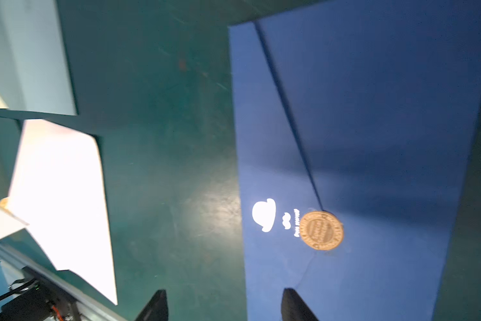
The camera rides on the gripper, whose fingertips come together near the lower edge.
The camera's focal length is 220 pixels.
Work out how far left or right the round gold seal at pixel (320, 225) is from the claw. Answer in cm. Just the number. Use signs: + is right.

+6.0

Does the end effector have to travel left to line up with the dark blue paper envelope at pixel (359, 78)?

no

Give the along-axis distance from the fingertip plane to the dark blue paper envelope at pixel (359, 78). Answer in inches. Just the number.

2.1

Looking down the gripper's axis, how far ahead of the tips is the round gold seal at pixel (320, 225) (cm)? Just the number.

4.6

